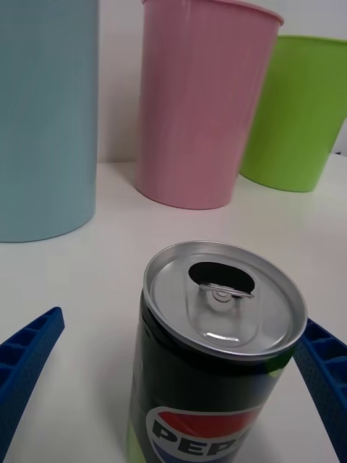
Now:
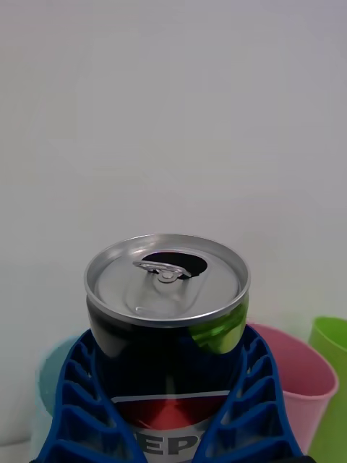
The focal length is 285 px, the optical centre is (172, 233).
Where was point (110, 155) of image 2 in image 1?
out of view
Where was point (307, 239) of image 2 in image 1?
out of view
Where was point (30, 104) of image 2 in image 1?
out of view
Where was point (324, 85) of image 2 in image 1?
out of view
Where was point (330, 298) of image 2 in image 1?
[292, 24]
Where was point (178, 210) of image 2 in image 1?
out of view
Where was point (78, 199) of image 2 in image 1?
out of view
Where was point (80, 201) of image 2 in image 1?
out of view
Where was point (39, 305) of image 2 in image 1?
out of view
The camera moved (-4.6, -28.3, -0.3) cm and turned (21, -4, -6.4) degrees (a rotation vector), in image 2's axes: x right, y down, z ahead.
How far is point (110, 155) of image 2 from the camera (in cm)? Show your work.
Same point in image 1: out of view, so can't triangulate
Depth ≈ 38.1 cm
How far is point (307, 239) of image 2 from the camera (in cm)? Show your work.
Same point in image 1: out of view, so can't triangulate
Depth ≈ 53.0 cm
